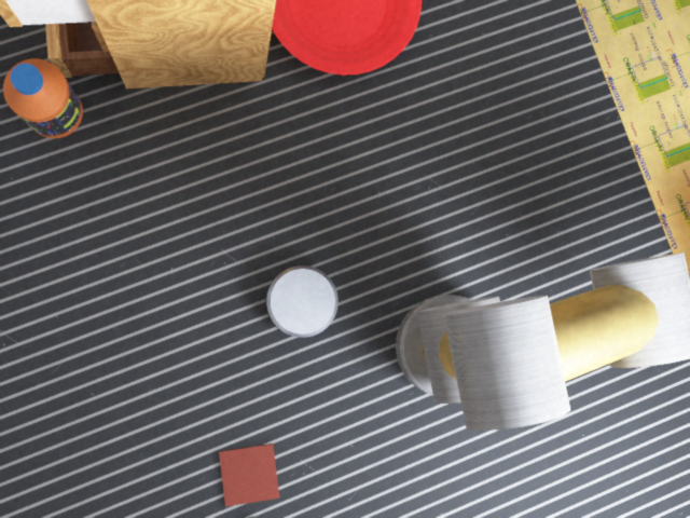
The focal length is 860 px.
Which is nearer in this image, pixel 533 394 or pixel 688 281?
pixel 533 394

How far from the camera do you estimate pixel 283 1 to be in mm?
1060

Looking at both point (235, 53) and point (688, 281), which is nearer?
point (688, 281)

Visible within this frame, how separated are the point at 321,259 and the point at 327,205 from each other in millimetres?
67

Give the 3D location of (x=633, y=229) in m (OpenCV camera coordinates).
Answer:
(0.374, -0.038, 1.114)

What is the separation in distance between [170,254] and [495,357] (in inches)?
18.09

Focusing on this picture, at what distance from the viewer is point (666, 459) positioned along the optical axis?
1101mm

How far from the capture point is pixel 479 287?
1.082 m

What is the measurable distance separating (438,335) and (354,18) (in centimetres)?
41.8

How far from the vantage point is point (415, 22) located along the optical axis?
1.071 m

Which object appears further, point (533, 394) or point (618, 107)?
point (618, 107)

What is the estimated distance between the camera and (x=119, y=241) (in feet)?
3.367

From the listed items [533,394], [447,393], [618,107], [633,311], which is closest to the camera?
[533,394]

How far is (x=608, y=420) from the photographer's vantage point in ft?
3.587

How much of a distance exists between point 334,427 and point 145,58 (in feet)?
1.583

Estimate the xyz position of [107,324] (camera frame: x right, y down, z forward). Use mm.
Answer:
(-282, 77, 1018)

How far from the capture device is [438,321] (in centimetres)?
93.7

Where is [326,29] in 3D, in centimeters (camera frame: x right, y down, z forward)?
(-2.4, -28.6, 107.3)

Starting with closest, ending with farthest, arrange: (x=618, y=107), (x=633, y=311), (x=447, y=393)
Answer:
(x=633, y=311)
(x=447, y=393)
(x=618, y=107)

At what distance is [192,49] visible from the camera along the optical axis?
0.910 metres

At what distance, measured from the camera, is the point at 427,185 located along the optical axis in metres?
1.081

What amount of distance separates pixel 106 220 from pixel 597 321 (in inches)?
22.67

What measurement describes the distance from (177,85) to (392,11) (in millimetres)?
285
